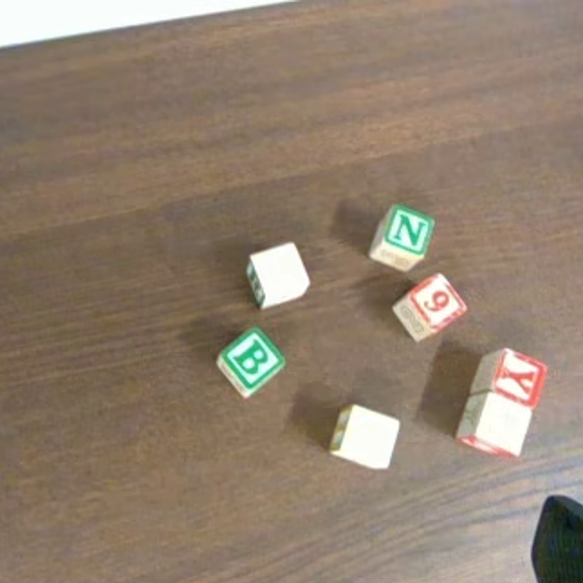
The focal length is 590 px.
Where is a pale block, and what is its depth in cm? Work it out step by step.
Position in the image: (365, 435)
Edges: (336, 427), (395, 447)
Size in the image = sqrt((395 - 336)^2 + (447 - 427)^2) = 62 px
Physical size: about 3.7 cm
Distance = focal length * physical size / size in the image = 590 * 3.7 / 62 = 35.2 cm
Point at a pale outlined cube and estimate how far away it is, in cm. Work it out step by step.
Position in the image: (401, 242)
Edges: (391, 265), (414, 212)
Size in the image = sqrt((414 - 391)^2 + (265 - 212)^2) = 58 px
Physical size: about 3.9 cm
Distance = focal length * physical size / size in the image = 590 * 3.9 / 58 = 39.7 cm
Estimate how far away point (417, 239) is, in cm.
39.5
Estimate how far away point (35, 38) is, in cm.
43.6
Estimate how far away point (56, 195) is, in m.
0.408
